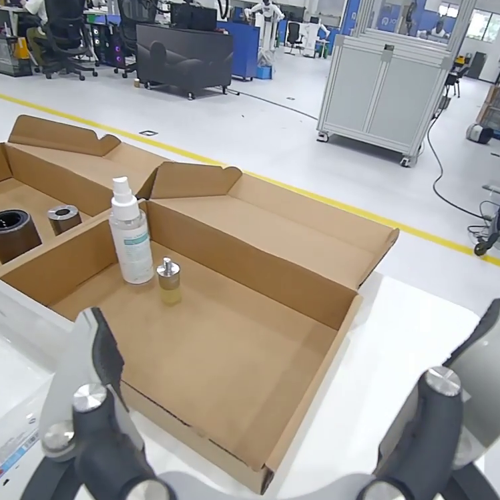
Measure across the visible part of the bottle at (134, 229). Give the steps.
True size ≈ 3.9 cm
Edge pixels: (112, 233), (147, 227)
Size in pixels = sqrt((147 - 112)^2 + (233 - 227)^2) = 36 px
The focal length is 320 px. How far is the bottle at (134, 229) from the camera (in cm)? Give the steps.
Distance = focal length * true size / size in pixels = 320 * 3.9 / 36 = 34.7 cm
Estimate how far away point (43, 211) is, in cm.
50.6
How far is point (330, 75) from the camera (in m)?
2.711
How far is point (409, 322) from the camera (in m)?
0.450
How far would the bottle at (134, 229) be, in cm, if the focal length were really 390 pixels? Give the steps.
Distance = focal length * true size / size in pixels = 390 * 3.9 / 36 = 42.2 cm
